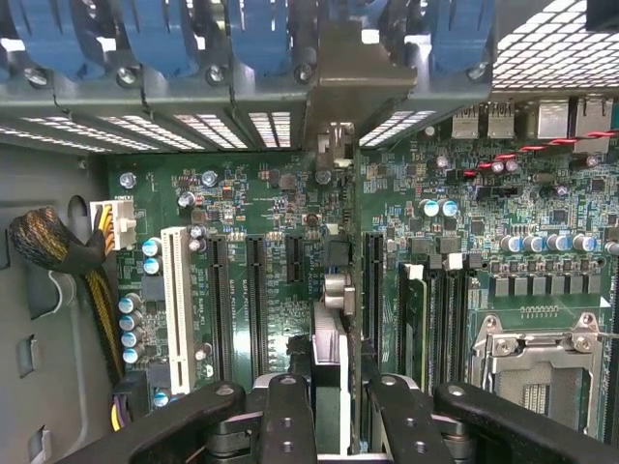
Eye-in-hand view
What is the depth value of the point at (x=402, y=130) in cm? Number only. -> 14.0
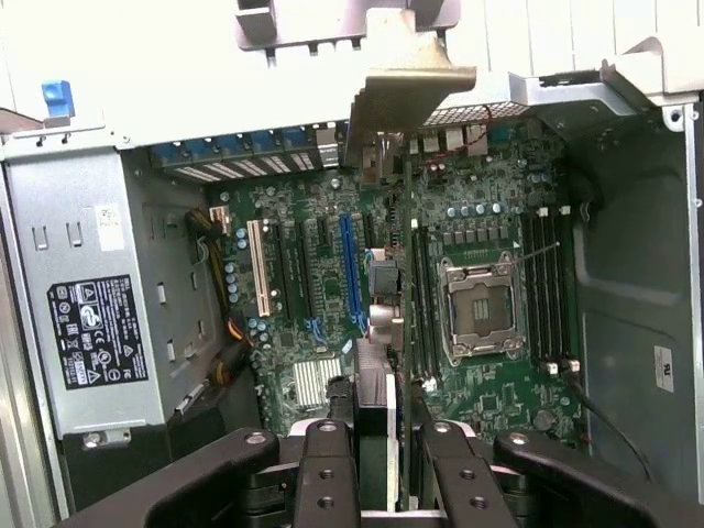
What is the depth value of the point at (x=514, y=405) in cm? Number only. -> 41.1
